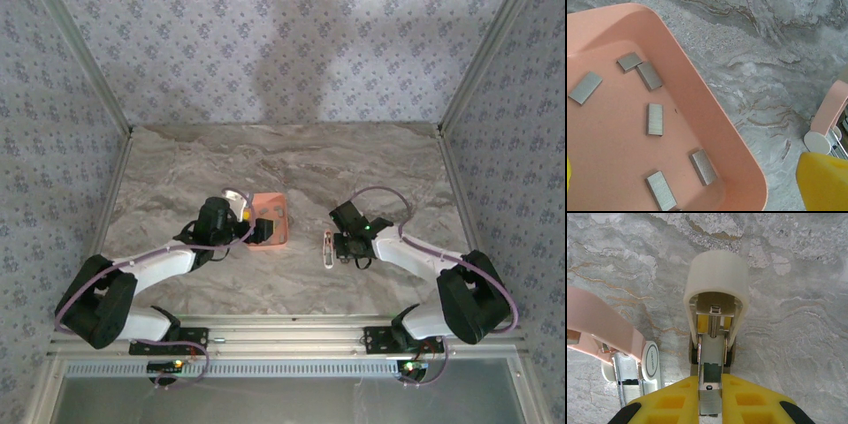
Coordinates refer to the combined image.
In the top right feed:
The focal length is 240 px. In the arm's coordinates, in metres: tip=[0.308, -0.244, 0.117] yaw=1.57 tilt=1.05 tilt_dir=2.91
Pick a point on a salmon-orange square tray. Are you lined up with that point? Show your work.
Salmon-orange square tray: pixel (683, 74)
Going straight down, the gripper lands at: (631, 194)
Offset right in the image ≈ 0.026 m
Offset up in the image ≈ 0.086 m
Image right, in the arm's axes = (cos(yaw), sin(yaw)) = (cos(1.57), sin(1.57)) = (0.001, 1.000)
Image up, in the arm's axes = (-sin(yaw), cos(yaw)) = (-1.000, 0.001)
Move = offset right × image right + offset up × image up = 0.026 × (0.001, 1.000) + 0.086 × (-1.000, 0.001) = (-0.086, 0.026) m
New position = tip + move = (0.308, -0.244) + (-0.086, 0.026) = (0.222, -0.218) m
Distance to move = √((-0.086)² + 0.026²) = 0.090 m
Lined up (within 0.02 m)? 0.090 ≥ 0.02, so no
